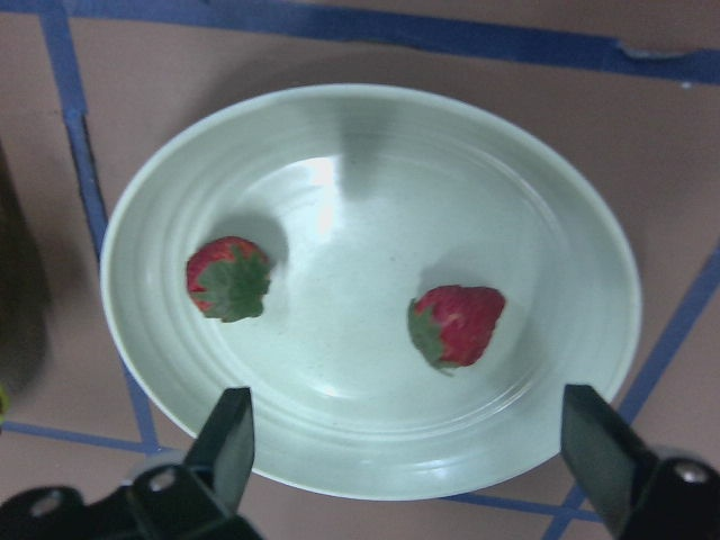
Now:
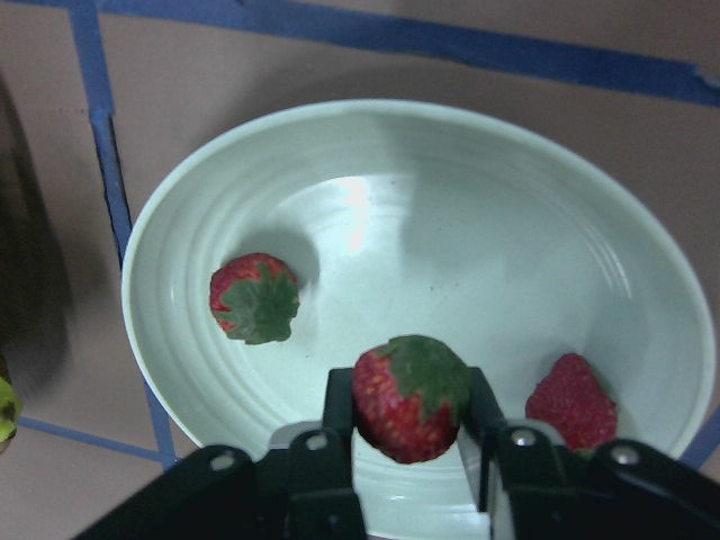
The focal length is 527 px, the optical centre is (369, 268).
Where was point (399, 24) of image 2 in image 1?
[350, 16]
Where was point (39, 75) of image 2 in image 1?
[12, 79]
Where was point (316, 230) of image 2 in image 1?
[284, 211]
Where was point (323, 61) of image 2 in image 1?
[283, 53]
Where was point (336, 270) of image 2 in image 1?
[306, 249]
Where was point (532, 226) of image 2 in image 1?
[481, 195]
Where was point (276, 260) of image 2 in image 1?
[247, 242]
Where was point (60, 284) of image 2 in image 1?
[38, 282]
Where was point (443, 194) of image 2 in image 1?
[400, 170]
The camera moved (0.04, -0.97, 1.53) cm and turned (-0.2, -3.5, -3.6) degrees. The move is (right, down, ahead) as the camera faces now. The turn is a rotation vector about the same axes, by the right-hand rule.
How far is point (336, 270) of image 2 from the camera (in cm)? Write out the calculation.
Same point in image 1: (306, 249)
Lens distortion: small
Corrected for the turn = (306, 249) rotated by (0.2, 3.5, 3.6) degrees = (340, 244)
Disparity in y = 244 - 270 = -26 px
Pixels from centre = 244 - 268 = -24 px
Depth = (focal length * move down - pixels from centre * move ahead) / disparity = (527 * (-0.97) - (-24) * 1.53) / (-26) = (-511.19 - (-36.72)) / (-26) = -474.47 / (-26) = 18.2 cm
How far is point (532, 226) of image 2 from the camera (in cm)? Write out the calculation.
Same point in image 1: (481, 195)
Lens distortion: small
Corrected for the turn = (481, 195) rotated by (0.2, 3.5, 3.6) degrees = (520, 200)
Disparity in y = 200 - 226 = -26 px
Pixels from centre = 200 - 268 = -68 px
Depth = (focal length * move down - pixels from centre * move ahead) / disparity = (527 * (-0.97) - (-68) * 1.53) / (-26) = (-511.19 - (-104.04)) / (-26) = -407.15 / (-26) = 15.7 cm
